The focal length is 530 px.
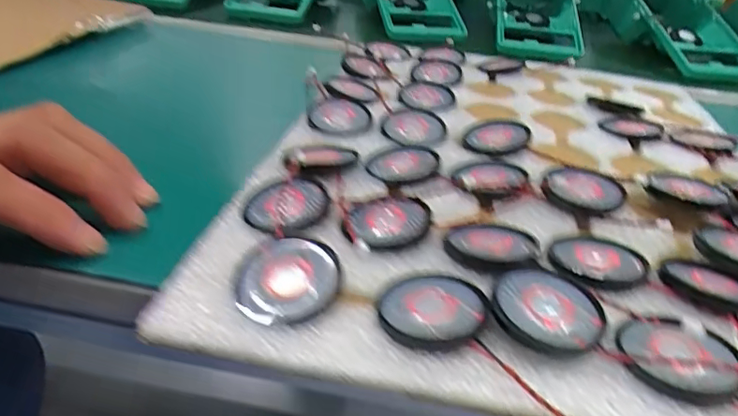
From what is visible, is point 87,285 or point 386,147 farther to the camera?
point 386,147

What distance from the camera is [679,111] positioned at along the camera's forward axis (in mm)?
365

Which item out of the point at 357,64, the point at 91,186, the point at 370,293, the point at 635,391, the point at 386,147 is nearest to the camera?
the point at 635,391

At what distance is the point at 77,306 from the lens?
0.662 feet

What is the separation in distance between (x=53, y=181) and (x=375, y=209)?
0.116 meters

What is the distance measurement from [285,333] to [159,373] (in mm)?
1028

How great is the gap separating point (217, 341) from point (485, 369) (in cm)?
7.6

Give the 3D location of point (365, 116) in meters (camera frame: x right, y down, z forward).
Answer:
(-0.002, -0.048, 0.279)

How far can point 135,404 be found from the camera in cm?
110.4

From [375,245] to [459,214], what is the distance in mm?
42

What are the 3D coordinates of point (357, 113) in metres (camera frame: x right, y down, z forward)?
(-0.006, -0.050, 0.282)

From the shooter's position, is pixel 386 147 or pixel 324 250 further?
pixel 386 147

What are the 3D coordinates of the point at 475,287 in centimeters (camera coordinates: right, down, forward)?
(3.4, 2.5, 16.9)

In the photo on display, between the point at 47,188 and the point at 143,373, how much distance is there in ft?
3.260

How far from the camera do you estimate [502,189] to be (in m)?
0.222

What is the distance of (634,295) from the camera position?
0.562ft

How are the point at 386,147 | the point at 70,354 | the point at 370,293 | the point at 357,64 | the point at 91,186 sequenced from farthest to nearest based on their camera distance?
the point at 70,354
the point at 357,64
the point at 386,147
the point at 91,186
the point at 370,293

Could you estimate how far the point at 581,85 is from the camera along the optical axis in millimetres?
364

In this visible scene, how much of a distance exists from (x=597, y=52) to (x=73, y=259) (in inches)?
24.81

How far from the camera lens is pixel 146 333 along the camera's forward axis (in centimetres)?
15.3

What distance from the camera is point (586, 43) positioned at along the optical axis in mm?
653

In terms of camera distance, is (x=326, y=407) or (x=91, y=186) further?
(x=326, y=407)

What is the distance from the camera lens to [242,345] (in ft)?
0.494
